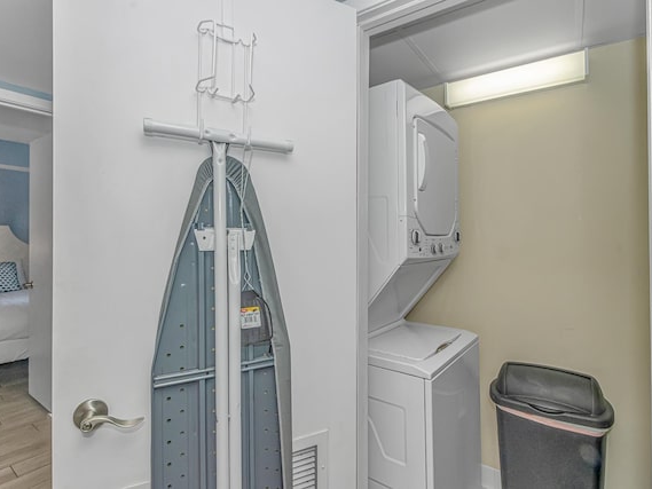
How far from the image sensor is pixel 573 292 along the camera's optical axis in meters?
2.10

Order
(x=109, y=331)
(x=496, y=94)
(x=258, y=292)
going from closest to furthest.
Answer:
(x=109, y=331) < (x=258, y=292) < (x=496, y=94)

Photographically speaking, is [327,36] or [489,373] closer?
[327,36]

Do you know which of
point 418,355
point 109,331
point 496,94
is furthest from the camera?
point 496,94

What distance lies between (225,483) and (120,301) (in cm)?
57

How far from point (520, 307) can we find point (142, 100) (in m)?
2.23

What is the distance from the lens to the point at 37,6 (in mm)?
1794

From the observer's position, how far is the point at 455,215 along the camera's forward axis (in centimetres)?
225

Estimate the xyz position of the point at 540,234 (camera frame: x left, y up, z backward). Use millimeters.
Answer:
(-1284, 62, -2204)

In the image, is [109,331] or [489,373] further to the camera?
[489,373]

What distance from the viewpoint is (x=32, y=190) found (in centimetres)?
314

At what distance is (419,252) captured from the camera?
6.00 feet

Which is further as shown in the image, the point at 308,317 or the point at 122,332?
the point at 308,317

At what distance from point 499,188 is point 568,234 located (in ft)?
1.57

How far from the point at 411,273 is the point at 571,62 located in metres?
1.48

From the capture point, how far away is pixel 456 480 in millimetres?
1830

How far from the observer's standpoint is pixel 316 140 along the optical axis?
51.2 inches

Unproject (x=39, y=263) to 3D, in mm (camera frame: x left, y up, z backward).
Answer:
(2334, -159, -3117)

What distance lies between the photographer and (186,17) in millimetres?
1047

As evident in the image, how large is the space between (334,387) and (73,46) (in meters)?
1.25

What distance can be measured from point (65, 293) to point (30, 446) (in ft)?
7.83

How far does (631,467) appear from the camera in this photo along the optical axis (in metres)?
1.95

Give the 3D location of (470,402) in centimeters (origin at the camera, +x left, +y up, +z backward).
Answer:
(-80, -88, -205)
